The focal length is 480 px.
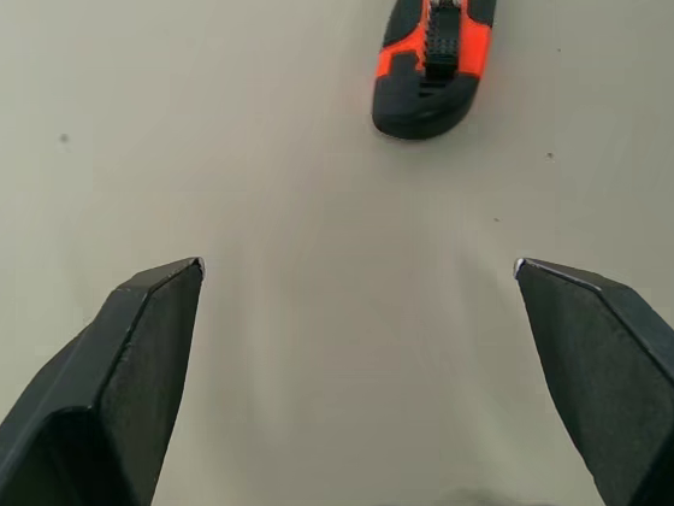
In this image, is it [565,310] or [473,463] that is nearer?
[565,310]

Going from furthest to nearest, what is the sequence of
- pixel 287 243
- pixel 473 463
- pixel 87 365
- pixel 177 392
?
pixel 287 243 → pixel 473 463 → pixel 177 392 → pixel 87 365

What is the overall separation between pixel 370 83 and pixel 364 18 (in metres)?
0.03

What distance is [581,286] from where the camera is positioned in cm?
8.1

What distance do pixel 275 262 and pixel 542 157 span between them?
101mm

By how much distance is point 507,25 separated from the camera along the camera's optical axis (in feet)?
0.62

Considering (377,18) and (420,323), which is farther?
(377,18)

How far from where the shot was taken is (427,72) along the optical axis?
16.6 centimetres

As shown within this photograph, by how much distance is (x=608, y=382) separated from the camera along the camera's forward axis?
73 mm

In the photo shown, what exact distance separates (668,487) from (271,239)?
0.13 meters

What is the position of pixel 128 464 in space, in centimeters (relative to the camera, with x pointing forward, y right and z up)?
(6.3, -2.8, -2.9)

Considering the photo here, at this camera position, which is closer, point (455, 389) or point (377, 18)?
point (455, 389)

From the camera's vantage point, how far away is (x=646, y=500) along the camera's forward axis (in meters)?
0.07

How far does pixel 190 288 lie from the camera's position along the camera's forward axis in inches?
3.84

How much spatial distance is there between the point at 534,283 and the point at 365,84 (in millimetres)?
116

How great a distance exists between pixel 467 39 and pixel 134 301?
0.487 feet

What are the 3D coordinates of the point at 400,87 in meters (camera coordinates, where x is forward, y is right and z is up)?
(0.166, 0.022, 0.058)

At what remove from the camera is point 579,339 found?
81 mm

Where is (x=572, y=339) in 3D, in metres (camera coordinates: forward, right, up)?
(0.083, 0.041, -0.015)

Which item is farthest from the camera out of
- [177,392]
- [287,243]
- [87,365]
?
[287,243]

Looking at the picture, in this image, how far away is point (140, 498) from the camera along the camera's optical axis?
0.218 feet

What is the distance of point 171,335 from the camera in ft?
0.27

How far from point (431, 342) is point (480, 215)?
0.155 ft
